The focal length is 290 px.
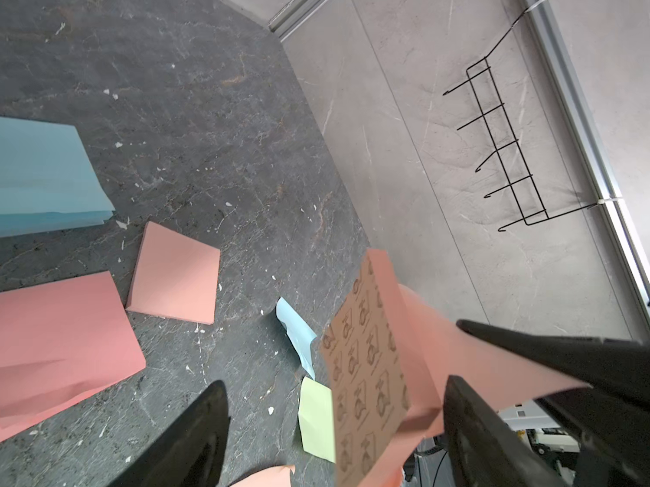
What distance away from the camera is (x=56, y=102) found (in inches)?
9.54

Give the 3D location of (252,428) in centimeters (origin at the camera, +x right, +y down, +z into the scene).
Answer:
(-7.0, 16.7, 29.1)

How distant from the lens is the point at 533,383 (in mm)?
95

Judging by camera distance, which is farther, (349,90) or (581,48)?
(349,90)

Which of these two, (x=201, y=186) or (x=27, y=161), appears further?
(x=201, y=186)

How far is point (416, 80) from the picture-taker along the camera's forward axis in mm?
637

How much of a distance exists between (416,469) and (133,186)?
1.935 ft

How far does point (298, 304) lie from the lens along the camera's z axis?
40.9cm

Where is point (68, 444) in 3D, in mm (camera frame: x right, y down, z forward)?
(-155, 114, 187)

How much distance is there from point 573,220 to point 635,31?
0.322 metres

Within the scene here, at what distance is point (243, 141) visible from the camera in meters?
0.433

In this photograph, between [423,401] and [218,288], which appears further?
[218,288]

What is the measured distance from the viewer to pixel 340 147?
2.453 feet

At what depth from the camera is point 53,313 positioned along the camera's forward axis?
0.198 meters

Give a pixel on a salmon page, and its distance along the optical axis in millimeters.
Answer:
(484, 368), 103 millimeters

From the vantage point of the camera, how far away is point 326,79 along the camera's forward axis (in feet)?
2.347

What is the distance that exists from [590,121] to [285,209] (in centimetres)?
57.8

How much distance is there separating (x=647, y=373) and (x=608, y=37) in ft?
2.272
